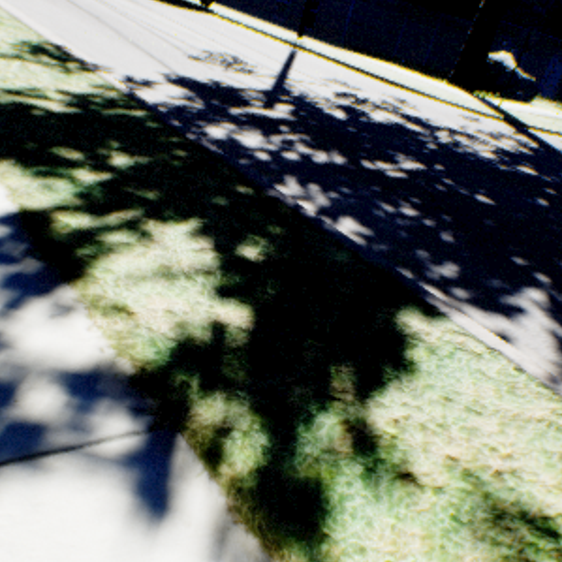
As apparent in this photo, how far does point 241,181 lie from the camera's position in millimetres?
4779

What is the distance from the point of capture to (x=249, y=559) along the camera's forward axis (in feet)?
5.43

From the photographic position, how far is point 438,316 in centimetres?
346

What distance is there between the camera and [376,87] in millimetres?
13984

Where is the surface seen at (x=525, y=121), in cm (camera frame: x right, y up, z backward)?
(559, 361, -1443)

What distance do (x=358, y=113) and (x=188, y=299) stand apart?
766 cm

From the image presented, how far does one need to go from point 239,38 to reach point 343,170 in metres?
11.0

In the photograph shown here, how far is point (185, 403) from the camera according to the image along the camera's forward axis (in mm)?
2181

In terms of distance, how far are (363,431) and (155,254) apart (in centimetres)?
153

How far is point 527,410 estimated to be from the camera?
278cm

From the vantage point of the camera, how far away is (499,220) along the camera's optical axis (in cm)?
614

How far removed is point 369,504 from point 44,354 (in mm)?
1307

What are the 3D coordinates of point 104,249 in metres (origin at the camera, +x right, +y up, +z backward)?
(-0.93, 0.16, -3.13)

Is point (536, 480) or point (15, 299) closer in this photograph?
point (536, 480)

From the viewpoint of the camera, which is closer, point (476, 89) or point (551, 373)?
point (551, 373)

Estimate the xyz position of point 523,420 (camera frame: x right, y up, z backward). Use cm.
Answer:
(108, -63, -270)

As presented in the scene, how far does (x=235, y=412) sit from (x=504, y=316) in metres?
2.45

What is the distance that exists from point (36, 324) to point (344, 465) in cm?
134

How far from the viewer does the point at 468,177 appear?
300 inches

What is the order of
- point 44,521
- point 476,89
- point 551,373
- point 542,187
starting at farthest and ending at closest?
point 476,89 > point 542,187 > point 551,373 > point 44,521

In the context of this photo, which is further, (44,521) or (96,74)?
(96,74)

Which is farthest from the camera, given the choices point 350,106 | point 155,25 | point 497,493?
point 155,25

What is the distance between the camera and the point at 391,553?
180 centimetres
